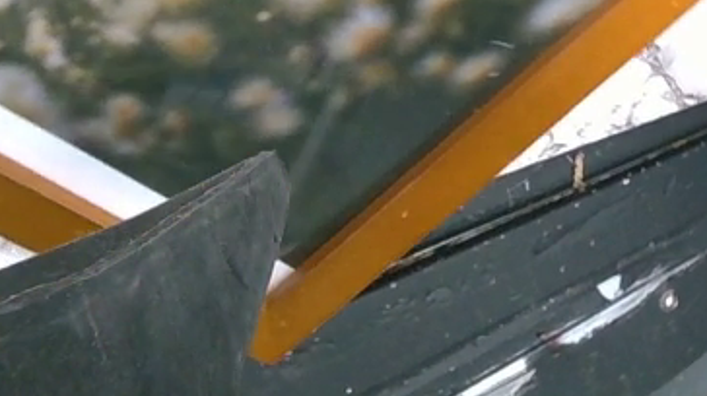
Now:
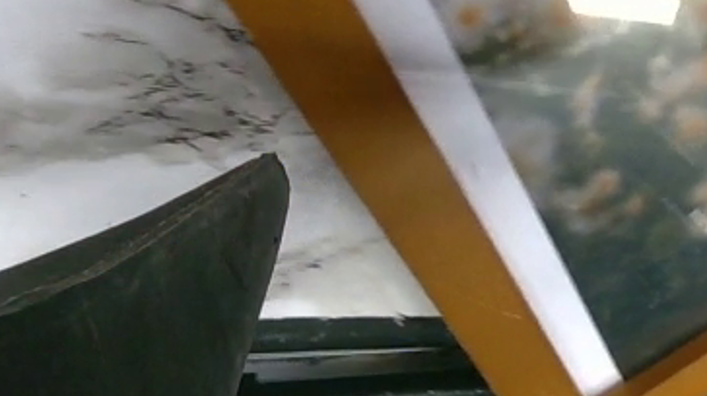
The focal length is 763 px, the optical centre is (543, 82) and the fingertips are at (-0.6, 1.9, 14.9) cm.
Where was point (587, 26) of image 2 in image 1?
out of view
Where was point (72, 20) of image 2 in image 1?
out of view
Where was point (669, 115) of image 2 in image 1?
[149, 36]
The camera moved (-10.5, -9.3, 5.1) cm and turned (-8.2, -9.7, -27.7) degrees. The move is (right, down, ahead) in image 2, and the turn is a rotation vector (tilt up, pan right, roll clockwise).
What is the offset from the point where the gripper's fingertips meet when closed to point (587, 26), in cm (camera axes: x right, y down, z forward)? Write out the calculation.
Same point in image 1: out of view, so can't triangulate
Depth by eye ≈ 17.2 cm
Right of the camera = (x - centre x) * depth / focal length = (587 - 543) * 17.2 / 763 = 1.0 cm
Down from the camera = (y - centre y) * depth / focal length = (26 - 82) * 17.2 / 763 = -1.3 cm
From the fingertips = (right, down, depth) - fingertips = (1.0, -1.3, 17.2) - (-0.6, 1.9, 14.9) = (1.6, -3.2, 2.3) cm
Between the fingers? no
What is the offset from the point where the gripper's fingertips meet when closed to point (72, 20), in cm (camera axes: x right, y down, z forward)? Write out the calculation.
Same point in image 1: out of view, so can't triangulate
Depth by eye ≈ 14.1 cm
Right of the camera = (x - centre x) * depth / focal length = (72 - 543) * 14.1 / 763 = -8.7 cm
Down from the camera = (y - centre y) * depth / focal length = (20 - 82) * 14.1 / 763 = -1.1 cm
From the fingertips = (right, down, depth) - fingertips = (-8.7, -1.1, 14.1) - (-0.6, 1.9, 14.9) = (-8.1, -3.0, -0.8) cm
Between the fingers? no
